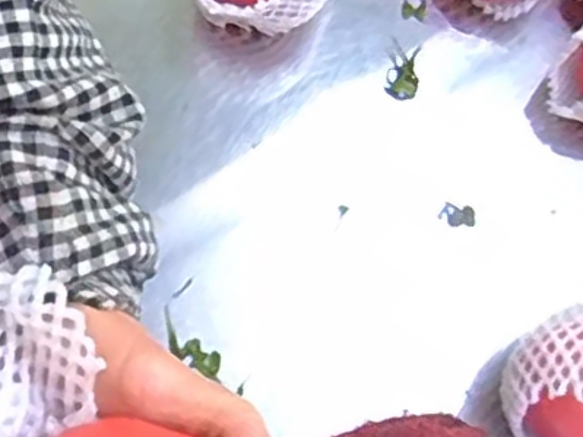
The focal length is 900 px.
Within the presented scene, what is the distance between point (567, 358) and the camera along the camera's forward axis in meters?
0.420

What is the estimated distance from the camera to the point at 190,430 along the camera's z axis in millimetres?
275

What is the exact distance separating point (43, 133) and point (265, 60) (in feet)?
0.828

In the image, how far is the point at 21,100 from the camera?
11.77 inches

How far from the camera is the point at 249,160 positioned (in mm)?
502

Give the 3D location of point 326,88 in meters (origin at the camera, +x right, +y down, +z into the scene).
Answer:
(0.020, -0.077, 0.521)

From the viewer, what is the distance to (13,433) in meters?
0.279

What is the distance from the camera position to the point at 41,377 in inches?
11.41

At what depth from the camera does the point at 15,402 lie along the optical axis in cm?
28.0

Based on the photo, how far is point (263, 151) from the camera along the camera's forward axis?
503 mm

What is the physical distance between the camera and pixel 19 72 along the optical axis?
0.300m

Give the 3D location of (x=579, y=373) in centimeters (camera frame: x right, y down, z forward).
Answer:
(12.5, 6.6, 41.3)

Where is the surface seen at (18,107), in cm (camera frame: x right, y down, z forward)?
(-9.4, -3.8, 29.9)
